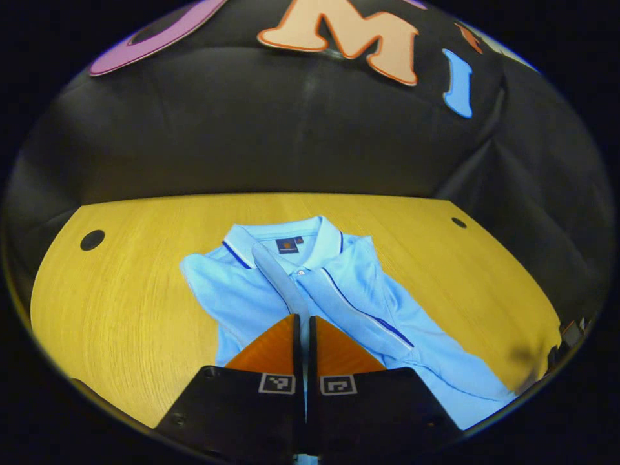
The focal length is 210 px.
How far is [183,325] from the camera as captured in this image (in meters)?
0.153

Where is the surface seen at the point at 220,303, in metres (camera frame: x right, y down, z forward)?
(-0.084, 0.075, 0.170)

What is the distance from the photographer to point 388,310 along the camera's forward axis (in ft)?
0.644

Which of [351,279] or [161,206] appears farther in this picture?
[161,206]

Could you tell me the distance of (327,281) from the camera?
0.214m

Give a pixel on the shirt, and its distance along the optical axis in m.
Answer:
(347, 303), 0.188 m

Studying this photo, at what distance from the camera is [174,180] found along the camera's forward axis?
31.5 cm

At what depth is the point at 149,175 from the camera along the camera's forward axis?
11.17 inches

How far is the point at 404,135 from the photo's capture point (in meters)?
0.380

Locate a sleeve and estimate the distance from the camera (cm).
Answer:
(281,278), 18.6 cm

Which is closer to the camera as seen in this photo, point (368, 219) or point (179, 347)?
point (179, 347)

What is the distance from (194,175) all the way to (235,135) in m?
0.112

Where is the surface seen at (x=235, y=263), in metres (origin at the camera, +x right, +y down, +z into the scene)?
(-0.086, 0.040, 0.223)

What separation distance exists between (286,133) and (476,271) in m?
0.473

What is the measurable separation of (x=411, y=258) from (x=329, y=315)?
19.8 centimetres

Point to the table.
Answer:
(121, 310)

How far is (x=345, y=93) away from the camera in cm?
28.7

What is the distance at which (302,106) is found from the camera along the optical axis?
291 mm

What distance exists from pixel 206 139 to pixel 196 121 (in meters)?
0.042

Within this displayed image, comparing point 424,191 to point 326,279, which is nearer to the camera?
point 326,279
